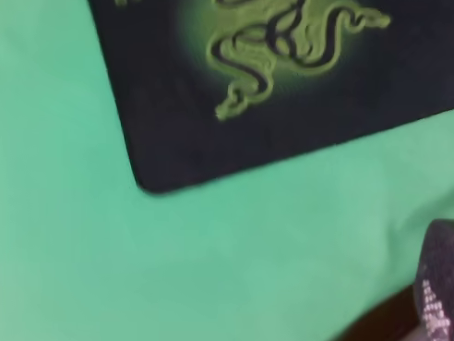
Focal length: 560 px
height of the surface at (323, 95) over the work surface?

Measured up from the work surface, the surface at (323, 95) is at 0 millimetres.

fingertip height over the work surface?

To bring its tips level with the work surface, the hand must descend 258 millimetres.

